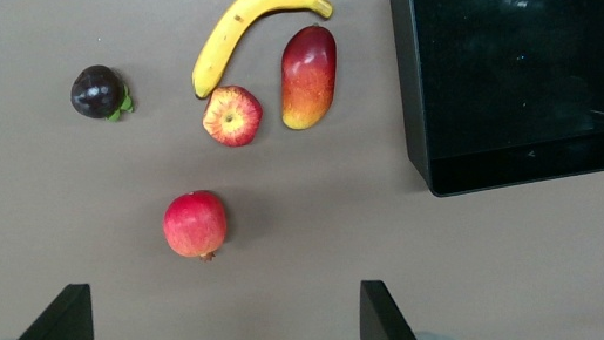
If paint floods the photo upward from the bottom, does the apple at [232, 115] stay clear of it longer than the pomegranate at [196, 215]?
=> yes
Rotating the picture 90 degrees counterclockwise, which would sit farther left, the apple at [232, 115] or the pomegranate at [196, 215]?
=> the apple
If the camera pans steadily, which direction, right or left, makes the pomegranate at [196, 215] drop out of view soonest?
=> right
